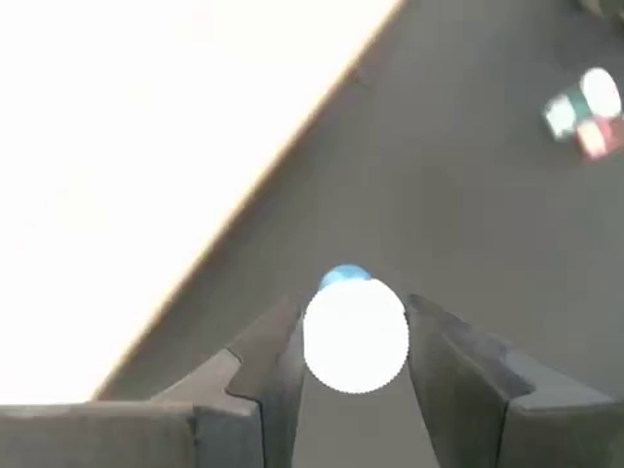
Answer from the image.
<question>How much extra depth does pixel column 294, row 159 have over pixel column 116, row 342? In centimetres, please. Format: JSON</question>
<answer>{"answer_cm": 17.7}</answer>
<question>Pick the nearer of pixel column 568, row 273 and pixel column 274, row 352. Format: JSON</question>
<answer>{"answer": "pixel column 274, row 352"}</answer>
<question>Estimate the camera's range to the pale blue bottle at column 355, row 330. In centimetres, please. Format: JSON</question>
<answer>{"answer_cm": 9.8}</answer>
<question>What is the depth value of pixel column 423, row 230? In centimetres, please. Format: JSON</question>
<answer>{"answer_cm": 37.7}</answer>
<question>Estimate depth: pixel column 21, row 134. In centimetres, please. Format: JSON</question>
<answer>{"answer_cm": 21.1}</answer>
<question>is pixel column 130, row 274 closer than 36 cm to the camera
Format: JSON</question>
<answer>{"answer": true}</answer>
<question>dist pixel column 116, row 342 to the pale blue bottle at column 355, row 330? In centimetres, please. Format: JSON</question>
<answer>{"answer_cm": 14.6}</answer>
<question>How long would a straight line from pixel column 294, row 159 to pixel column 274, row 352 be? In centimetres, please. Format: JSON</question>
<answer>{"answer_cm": 31.6}</answer>
